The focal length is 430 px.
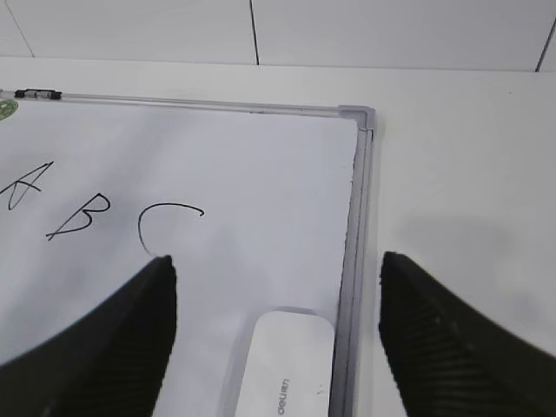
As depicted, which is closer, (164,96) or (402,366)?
(402,366)

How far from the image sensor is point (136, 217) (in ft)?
1.492

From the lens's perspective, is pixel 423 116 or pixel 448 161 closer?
pixel 448 161

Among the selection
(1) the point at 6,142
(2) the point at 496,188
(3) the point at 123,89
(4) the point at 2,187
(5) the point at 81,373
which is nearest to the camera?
(5) the point at 81,373

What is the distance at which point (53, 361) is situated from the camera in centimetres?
7.1

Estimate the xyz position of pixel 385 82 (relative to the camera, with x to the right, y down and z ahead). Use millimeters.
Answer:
(149, -156, 604)

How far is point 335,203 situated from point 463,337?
0.369 meters

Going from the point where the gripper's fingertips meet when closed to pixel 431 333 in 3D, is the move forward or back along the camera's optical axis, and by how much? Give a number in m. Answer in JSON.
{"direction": "back", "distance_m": 0.034}

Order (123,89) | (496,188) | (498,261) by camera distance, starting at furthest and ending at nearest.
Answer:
(123,89) > (496,188) > (498,261)

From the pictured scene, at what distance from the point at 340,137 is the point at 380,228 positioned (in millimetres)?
138

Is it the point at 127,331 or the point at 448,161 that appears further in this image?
the point at 448,161

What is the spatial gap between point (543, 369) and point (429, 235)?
1.202 feet

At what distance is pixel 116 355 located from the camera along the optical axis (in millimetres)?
79

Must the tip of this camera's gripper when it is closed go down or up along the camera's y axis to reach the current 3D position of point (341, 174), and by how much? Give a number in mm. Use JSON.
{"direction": "up", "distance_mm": 46}

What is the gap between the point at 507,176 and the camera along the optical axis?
462 mm

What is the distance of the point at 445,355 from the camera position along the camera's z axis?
0.264ft

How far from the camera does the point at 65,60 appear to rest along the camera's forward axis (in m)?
0.725

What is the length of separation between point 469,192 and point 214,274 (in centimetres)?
27.7

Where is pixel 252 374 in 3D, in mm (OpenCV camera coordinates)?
(-19, 127, 299)

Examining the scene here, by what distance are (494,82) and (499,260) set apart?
0.294 metres

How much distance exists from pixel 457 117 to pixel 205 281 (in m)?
0.369

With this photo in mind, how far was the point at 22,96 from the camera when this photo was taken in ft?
2.105

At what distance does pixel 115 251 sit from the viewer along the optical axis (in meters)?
0.426

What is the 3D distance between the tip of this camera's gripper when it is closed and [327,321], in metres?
0.225

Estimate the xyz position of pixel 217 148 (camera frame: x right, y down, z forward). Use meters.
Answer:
(-0.076, -0.053, 0.522)

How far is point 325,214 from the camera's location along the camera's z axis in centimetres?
43.8

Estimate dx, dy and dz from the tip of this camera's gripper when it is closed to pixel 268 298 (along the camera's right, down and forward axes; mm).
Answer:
(-9, 68, 256)
